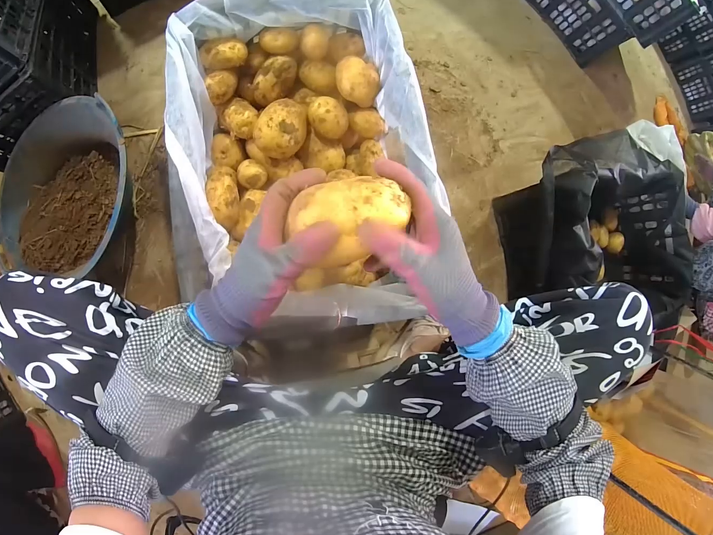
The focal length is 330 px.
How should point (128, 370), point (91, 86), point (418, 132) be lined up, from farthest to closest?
point (91, 86), point (418, 132), point (128, 370)

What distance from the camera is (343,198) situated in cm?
25.8

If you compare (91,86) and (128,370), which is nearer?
(128,370)

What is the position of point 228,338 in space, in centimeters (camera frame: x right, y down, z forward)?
(-11.2, 6.3, 27.3)

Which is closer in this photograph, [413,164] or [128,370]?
[128,370]

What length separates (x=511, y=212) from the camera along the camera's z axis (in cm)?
66.1

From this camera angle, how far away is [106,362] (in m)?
0.255

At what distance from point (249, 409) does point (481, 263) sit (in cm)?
58.9

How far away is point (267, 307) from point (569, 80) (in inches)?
46.80

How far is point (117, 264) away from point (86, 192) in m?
0.190

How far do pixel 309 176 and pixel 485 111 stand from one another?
2.115ft

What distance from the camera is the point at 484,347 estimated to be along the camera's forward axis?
0.267 meters

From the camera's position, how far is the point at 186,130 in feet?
1.208

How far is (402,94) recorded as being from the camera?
1.350 ft

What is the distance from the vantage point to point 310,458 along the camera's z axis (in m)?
0.319

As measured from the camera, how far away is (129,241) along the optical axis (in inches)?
24.05

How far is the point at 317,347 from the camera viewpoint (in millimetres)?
674

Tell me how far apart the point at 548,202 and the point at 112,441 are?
674mm

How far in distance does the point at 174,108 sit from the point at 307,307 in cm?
32.1

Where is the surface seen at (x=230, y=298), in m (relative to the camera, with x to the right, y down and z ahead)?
(-0.099, 0.025, 0.249)

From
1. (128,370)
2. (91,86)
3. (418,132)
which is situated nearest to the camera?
(128,370)

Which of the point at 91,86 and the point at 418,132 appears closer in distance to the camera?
the point at 418,132

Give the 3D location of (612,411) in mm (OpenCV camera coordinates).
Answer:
(748, 403, 670)
